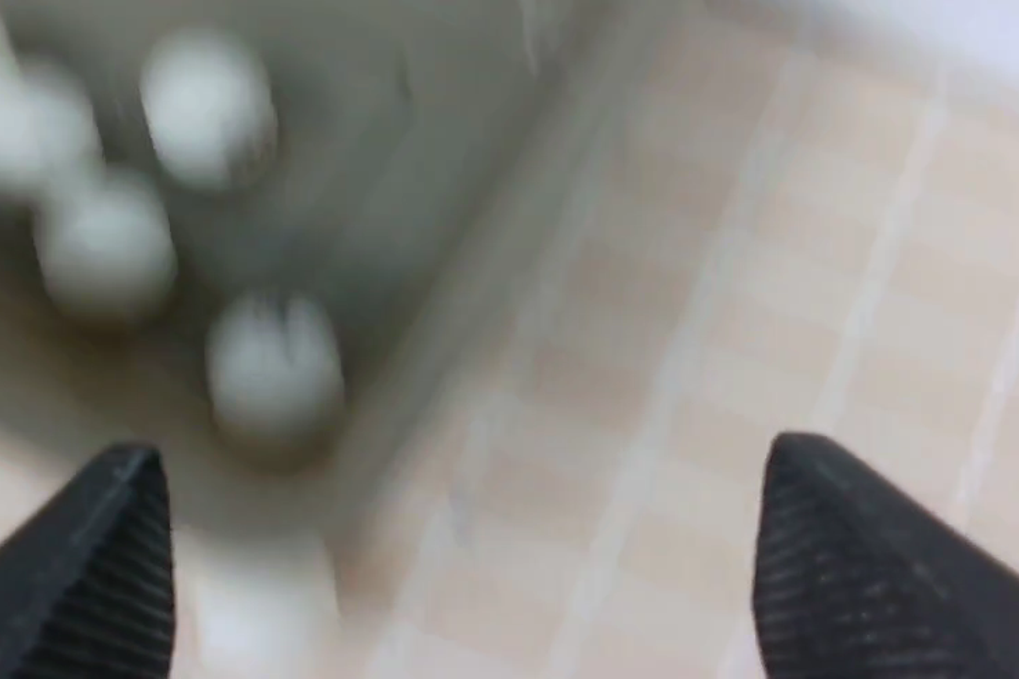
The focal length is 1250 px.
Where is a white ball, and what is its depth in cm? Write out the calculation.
Pixel: (203, 80)
Opposite edges: (194, 30), (223, 188)
Size in pixels = sqrt((223 - 194)^2 + (188 - 30)^2) = 161 px
True size: about 5.5 cm
Distance from the camera = focal length * true size / size in pixels = 1250 * 5.5 / 161 = 42.7 cm
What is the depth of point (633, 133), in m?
0.408
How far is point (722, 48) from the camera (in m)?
0.415
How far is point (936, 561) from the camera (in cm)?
8.9
